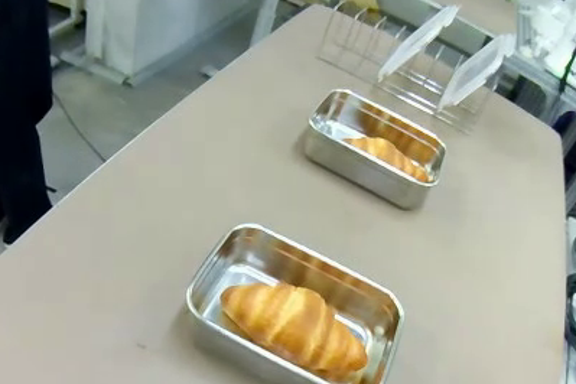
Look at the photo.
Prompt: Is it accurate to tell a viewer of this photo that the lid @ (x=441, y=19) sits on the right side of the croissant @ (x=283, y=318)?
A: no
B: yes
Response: B: yes

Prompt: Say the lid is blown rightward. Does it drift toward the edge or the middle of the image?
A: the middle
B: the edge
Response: B: the edge

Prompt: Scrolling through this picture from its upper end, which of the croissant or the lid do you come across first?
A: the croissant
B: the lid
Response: B: the lid

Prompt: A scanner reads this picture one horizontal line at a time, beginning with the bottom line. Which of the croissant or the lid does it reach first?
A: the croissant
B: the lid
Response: A: the croissant

